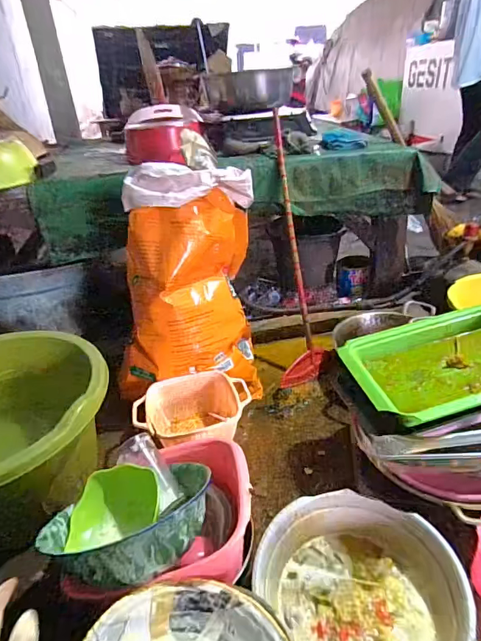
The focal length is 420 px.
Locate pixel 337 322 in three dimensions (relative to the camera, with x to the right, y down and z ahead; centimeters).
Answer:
(31.9, 0.7, 140.4)

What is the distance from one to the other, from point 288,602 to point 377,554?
0.195 meters

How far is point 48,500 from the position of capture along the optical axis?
83.1cm

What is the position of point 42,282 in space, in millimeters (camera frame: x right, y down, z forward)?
(-626, -121, 1346)

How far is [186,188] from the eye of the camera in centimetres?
101.5

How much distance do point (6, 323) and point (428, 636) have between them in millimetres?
1325

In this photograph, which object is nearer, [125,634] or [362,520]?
[125,634]

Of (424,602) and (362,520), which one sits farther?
(362,520)

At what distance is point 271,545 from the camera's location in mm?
745

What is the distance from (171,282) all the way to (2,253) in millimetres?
599

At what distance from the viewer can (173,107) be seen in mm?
1517

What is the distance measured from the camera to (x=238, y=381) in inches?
44.85

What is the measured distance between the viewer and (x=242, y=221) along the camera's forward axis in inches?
45.63

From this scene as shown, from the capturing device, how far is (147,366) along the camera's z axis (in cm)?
113.7

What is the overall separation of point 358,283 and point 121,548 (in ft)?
4.378

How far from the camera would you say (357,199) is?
1470mm

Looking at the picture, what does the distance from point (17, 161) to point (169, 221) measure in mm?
584

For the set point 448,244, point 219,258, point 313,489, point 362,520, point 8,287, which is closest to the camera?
point 362,520

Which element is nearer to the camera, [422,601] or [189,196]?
[422,601]

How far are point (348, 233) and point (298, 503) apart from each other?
1.115 meters

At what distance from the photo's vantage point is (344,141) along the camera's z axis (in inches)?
58.58

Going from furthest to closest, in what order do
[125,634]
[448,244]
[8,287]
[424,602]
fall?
[448,244] → [8,287] → [424,602] → [125,634]

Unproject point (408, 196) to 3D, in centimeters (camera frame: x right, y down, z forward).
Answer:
(56.9, -42.2, 144.1)
